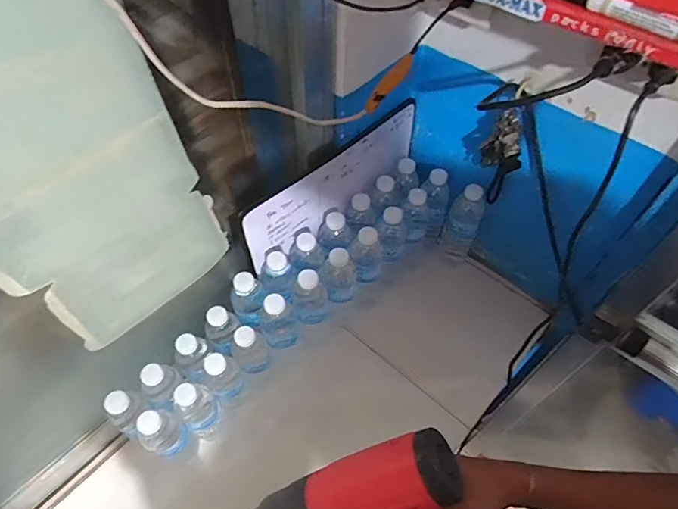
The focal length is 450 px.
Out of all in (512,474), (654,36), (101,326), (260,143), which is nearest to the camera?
(654,36)

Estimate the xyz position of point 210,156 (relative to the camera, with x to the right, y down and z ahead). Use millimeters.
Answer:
(-263, -199, 924)

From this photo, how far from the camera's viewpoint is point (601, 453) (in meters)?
1.576

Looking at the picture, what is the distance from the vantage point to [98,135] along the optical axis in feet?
1.415

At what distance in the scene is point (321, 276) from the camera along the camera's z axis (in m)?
0.759

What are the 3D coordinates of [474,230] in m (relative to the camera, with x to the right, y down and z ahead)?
(0.254, -0.044, 0.856)

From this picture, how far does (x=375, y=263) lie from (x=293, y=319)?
6.91 inches

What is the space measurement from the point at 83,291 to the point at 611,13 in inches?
24.25

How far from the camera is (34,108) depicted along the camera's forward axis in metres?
0.378

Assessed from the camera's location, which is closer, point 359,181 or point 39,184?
point 39,184

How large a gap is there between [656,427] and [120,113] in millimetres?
1972

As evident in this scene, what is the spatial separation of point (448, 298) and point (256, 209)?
48.9cm

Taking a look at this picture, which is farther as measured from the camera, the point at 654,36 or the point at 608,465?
the point at 608,465

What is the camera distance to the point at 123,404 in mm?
618

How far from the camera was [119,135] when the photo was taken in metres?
0.447

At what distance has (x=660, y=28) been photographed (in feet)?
1.301

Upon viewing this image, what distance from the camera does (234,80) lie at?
0.826 metres

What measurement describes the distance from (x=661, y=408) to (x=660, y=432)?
3.56 inches

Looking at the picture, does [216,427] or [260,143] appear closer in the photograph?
[216,427]

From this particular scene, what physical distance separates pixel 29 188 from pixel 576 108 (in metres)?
0.665

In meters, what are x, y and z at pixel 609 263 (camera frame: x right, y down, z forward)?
(0.438, 0.016, 0.735)

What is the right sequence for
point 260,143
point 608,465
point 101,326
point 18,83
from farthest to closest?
point 608,465 → point 260,143 → point 101,326 → point 18,83

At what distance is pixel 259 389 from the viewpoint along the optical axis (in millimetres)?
789
